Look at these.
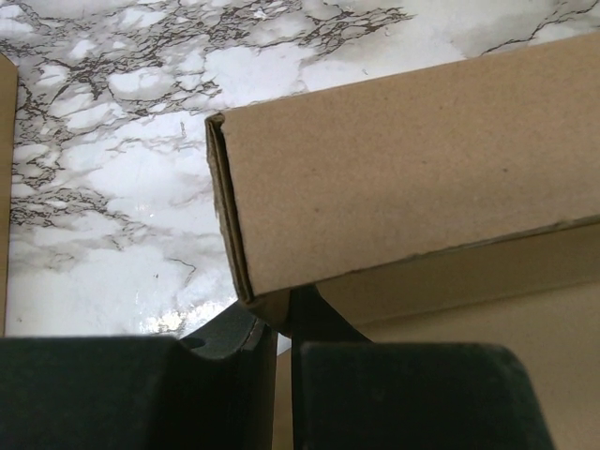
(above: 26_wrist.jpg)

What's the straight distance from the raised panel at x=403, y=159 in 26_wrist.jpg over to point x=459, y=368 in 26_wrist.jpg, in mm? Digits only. 30
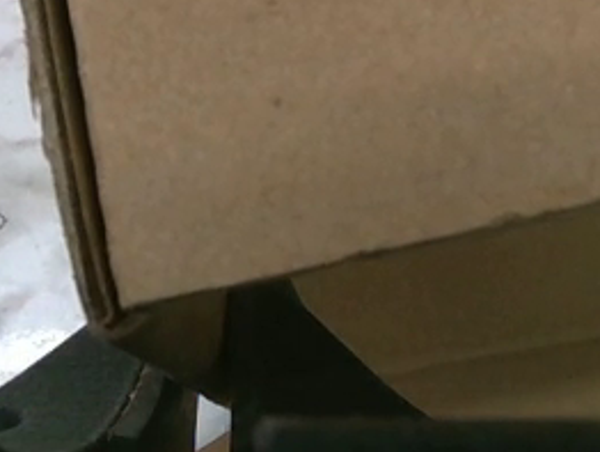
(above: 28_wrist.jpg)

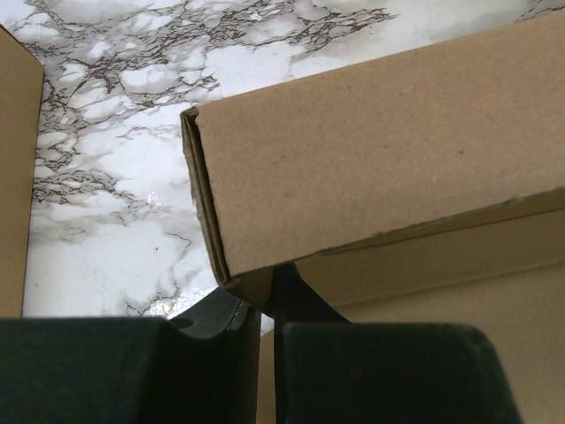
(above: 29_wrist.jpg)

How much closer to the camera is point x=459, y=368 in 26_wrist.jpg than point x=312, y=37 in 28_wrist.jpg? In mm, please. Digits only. 21
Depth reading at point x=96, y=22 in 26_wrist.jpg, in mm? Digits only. 229
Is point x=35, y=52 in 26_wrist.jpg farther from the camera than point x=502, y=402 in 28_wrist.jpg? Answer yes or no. Yes.
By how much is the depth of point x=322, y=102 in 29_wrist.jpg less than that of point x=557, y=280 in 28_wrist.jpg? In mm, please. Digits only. 121
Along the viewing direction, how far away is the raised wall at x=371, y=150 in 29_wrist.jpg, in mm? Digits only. 53
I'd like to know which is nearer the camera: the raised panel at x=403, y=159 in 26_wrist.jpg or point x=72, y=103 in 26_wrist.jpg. raised panel at x=403, y=159 in 26_wrist.jpg
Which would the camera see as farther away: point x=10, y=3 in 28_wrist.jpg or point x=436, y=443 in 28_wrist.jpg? point x=10, y=3 in 28_wrist.jpg
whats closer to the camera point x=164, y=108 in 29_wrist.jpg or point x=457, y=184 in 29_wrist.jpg point x=457, y=184 in 29_wrist.jpg
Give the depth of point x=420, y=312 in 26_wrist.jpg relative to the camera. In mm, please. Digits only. 172
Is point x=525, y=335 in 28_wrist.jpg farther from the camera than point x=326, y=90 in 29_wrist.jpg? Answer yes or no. Yes.
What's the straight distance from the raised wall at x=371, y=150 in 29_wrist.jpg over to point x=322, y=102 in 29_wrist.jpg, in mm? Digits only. 11
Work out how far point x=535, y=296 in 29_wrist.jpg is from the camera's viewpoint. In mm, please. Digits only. 168
